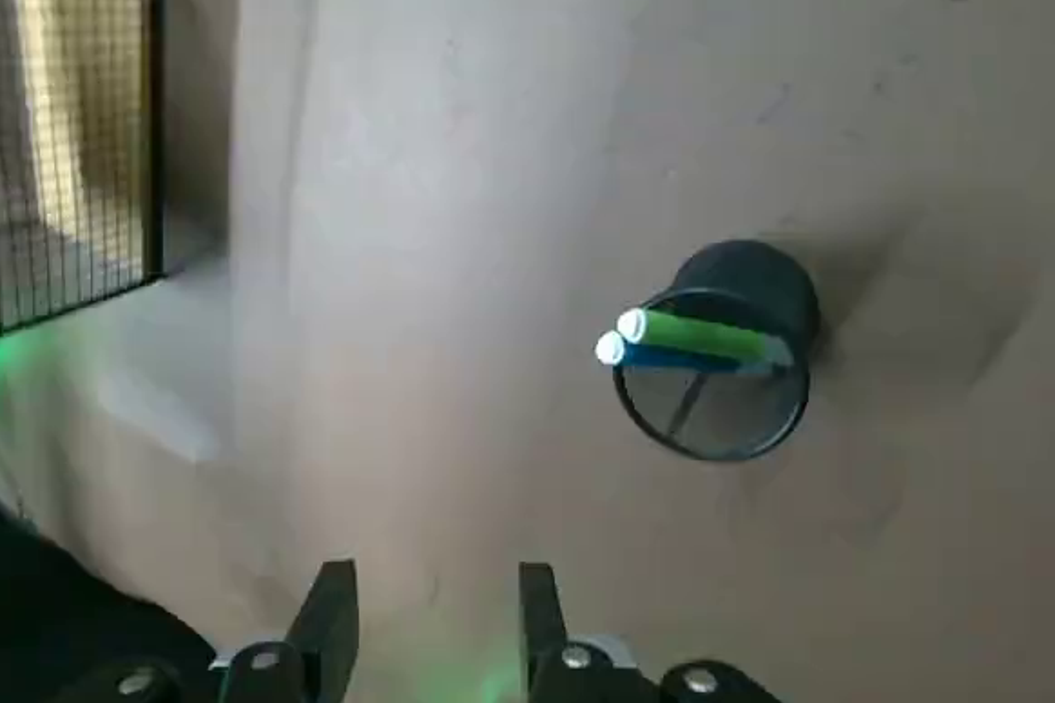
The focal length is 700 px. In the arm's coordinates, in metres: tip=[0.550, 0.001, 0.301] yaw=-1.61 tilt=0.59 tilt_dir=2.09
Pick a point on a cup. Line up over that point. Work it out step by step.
Cup: at (765, 290)
Where the gripper would land: (694, 294)
Error right in the image ≈ 0.029 m
Error up in the image ≈ -0.001 m
Image right, in the arm's axes = (cos(yaw), sin(yaw)) = (cos(-1.61), sin(-1.61)) = (-0.039, -0.999)
Image up, in the arm's axes = (-sin(yaw), cos(yaw)) = (0.999, -0.039)
Move = error right · image right + error up · image up = 0.029 · (-0.039, -0.999) + (-0.001) · (0.999, -0.039) = (-0.002, -0.029) m
New position = tip + move = (0.550, 0.001) + (-0.002, -0.029) = (0.548, -0.028) m
Distance to move = √((-0.002)² + (-0.029)²) = 0.029 m
Already lined up (within 0.02 m)? 0.029 ≥ 0.02, so no
